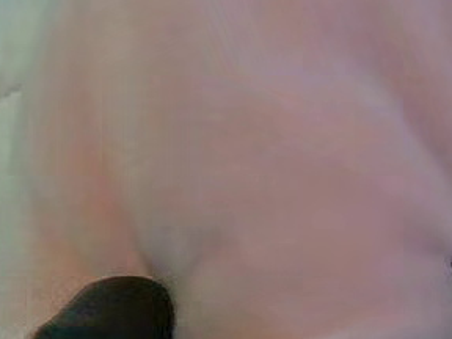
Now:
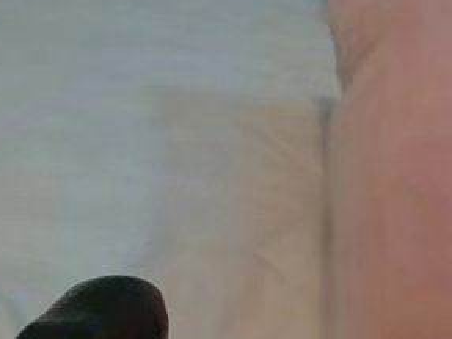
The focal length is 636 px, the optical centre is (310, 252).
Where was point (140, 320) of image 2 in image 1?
on the gripper
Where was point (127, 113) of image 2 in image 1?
out of view
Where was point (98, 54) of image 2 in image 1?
out of view
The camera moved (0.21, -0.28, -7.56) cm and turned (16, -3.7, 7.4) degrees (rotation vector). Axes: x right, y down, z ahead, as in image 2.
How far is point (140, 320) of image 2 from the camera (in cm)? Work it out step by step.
Same point in image 1: it moves with the camera, so can't triangulate
Depth ≈ 9.2 cm
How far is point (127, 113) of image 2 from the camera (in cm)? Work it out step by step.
Same point in image 1: out of view, so can't triangulate
Depth ≈ 42.1 cm
